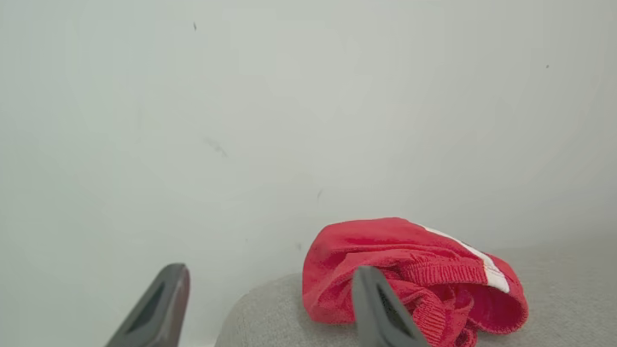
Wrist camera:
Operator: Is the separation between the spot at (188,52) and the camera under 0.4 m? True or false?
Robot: False.
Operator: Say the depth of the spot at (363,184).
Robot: 704 mm, roughly.
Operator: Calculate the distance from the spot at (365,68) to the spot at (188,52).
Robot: Best guess: 251 mm.
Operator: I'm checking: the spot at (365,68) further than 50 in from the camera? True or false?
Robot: False.
